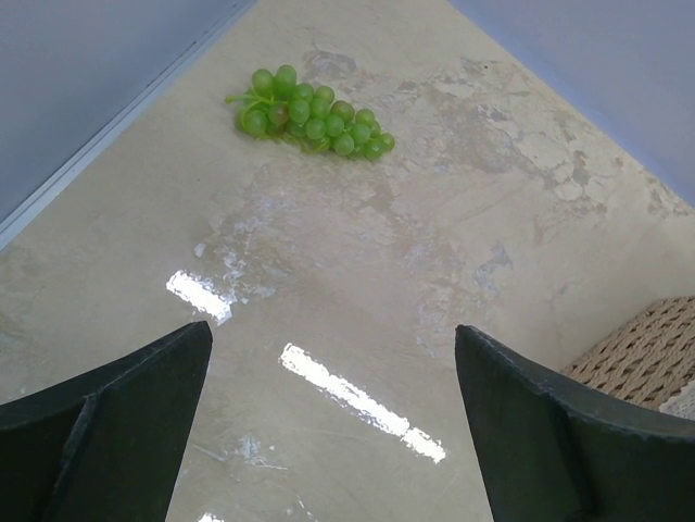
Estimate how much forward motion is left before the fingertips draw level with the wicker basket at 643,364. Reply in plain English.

The remaining forward travel before the fingers are even with the wicker basket at 643,364 is 0.094 m.

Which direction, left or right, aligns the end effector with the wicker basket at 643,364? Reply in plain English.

Relative to my fingers, the wicker basket at 643,364 is on my right.

